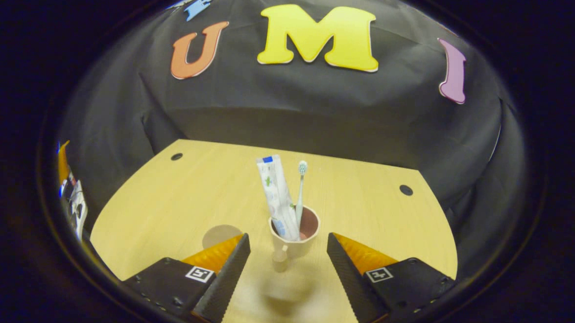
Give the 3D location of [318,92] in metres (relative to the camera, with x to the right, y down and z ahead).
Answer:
(0.086, -0.224, 0.398)

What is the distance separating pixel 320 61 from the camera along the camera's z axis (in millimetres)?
346

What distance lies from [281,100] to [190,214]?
16.79 inches

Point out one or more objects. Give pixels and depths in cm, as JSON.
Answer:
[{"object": "desktop", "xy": [377, 204], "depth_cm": 33.5}, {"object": "cup", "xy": [297, 248], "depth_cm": 18.9}, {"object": "coaster", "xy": [221, 236], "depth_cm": 25.4}]

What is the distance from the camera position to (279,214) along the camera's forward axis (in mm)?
200

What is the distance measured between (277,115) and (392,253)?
517 mm

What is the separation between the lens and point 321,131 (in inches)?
18.59

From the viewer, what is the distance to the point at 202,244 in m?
0.229

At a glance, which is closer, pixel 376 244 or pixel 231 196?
pixel 376 244

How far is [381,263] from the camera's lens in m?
0.071

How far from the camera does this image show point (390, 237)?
0.246 metres

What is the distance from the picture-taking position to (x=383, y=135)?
1.379 ft

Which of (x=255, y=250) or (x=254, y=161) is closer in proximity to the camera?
(x=255, y=250)

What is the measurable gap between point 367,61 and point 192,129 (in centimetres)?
70.0

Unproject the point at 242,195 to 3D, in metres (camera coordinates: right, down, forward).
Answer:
(-0.108, 0.092, 0.358)

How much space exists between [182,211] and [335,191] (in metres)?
0.385

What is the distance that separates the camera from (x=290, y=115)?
18.15 inches

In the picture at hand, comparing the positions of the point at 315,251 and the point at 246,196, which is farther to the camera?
the point at 246,196
